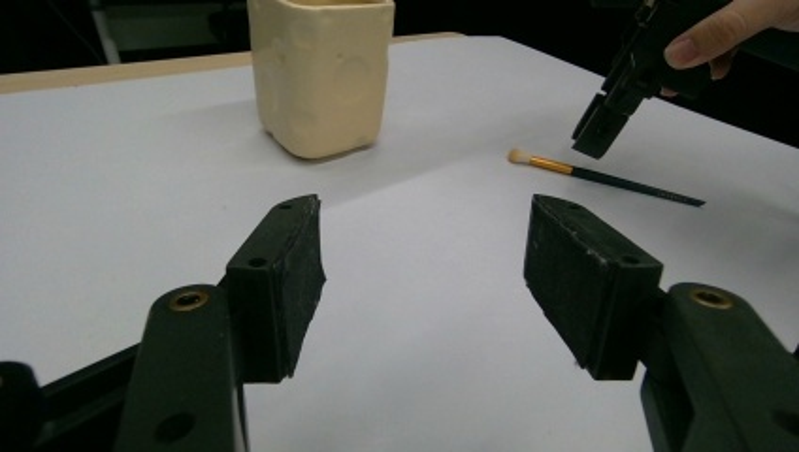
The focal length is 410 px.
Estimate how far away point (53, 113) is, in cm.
32.6
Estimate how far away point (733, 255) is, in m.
0.289
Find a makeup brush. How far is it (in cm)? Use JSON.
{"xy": [517, 155], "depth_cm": 34.8}
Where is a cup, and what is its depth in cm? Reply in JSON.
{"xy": [321, 40], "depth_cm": 25.3}
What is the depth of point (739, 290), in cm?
26.1
